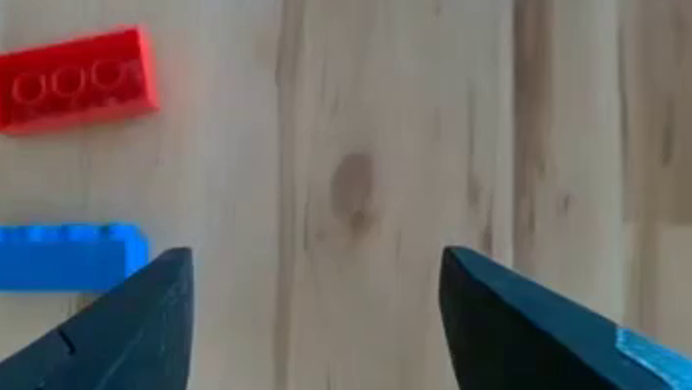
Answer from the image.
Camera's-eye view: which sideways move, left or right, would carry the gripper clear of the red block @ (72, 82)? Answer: Right.
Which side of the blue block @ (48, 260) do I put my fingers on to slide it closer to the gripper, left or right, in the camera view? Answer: Left.
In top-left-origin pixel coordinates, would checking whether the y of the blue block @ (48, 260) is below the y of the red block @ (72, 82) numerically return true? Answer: No.
